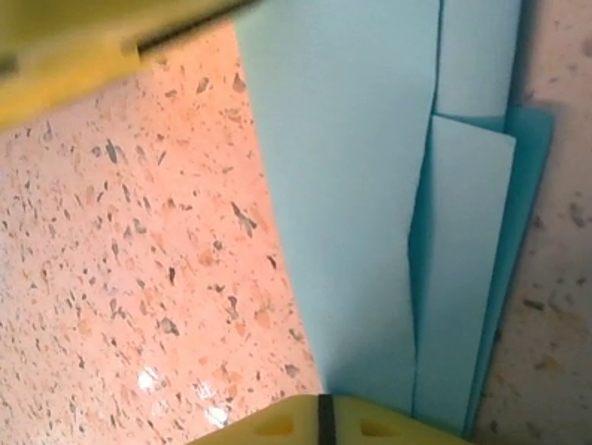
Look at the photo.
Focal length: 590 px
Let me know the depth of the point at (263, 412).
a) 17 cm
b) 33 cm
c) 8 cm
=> c)
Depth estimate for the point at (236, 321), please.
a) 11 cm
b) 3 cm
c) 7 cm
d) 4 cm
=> a)
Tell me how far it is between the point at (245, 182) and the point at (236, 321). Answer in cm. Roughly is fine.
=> 3 cm
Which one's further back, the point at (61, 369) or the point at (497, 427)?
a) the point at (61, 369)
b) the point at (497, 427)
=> a)
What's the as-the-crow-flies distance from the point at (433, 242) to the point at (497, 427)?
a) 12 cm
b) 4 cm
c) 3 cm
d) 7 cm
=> c)
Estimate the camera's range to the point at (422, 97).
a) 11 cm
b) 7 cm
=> b)
